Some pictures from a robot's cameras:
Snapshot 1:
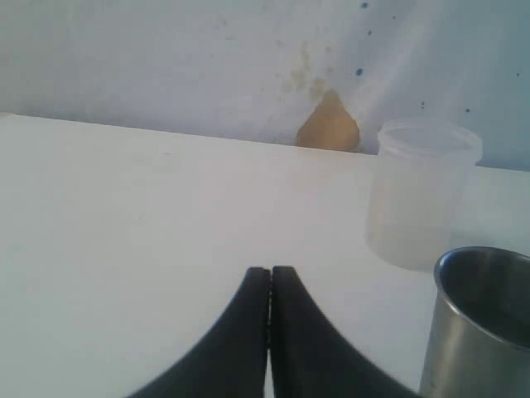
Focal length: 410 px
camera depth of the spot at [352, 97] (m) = 0.68
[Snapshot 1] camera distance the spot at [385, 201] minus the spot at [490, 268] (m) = 0.16
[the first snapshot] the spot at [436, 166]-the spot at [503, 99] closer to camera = spot at [436, 166]
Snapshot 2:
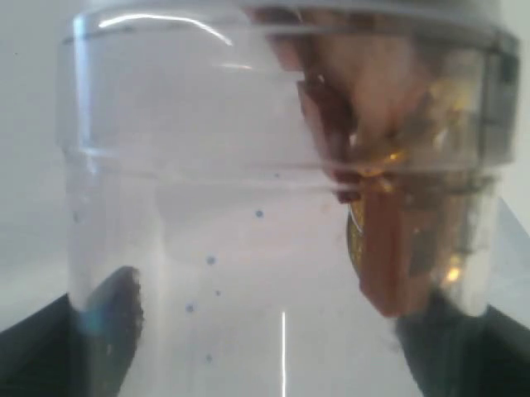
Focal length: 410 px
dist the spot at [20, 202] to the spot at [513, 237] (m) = 0.54
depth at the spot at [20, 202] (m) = 0.40
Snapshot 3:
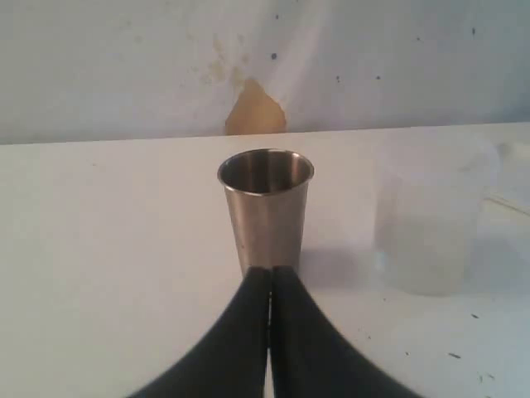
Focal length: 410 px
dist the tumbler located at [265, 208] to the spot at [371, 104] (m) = 0.46
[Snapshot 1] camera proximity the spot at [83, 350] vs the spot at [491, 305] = spot at [491, 305]
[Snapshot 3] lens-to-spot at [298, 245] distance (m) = 0.40
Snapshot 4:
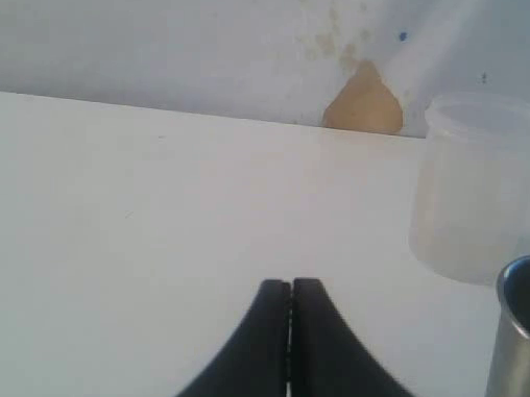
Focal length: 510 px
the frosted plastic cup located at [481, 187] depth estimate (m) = 0.40
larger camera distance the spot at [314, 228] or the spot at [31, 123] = spot at [31, 123]
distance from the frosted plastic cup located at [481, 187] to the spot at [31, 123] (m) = 0.57
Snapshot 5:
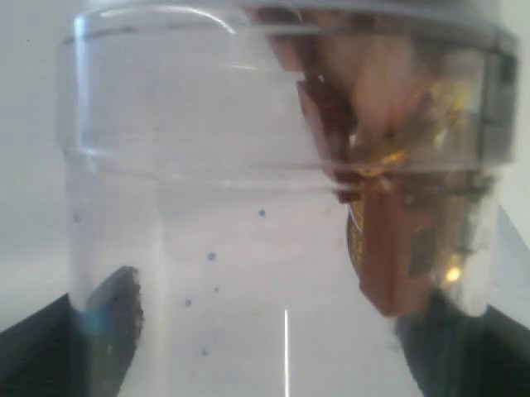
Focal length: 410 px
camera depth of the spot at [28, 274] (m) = 0.39
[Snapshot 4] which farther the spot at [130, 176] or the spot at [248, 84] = spot at [248, 84]
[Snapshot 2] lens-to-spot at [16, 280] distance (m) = 0.39
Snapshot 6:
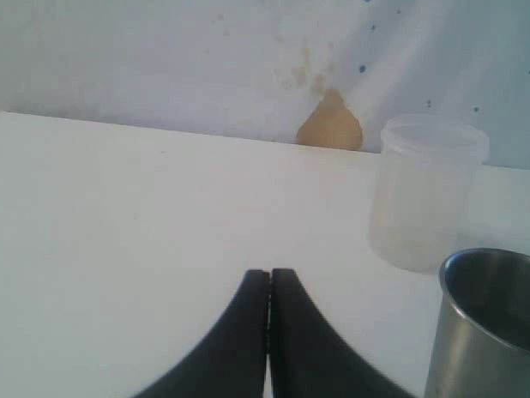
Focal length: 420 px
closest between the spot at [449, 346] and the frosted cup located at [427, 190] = spot at [449, 346]
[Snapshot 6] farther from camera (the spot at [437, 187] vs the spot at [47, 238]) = spot at [47, 238]
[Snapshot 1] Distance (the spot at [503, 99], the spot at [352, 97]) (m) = 0.23
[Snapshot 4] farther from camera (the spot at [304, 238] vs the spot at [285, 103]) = spot at [285, 103]
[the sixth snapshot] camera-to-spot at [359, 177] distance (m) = 0.64
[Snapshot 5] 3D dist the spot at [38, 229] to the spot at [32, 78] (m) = 0.15
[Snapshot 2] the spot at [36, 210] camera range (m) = 0.40
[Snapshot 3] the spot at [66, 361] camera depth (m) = 0.34
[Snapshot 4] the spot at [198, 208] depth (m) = 0.53
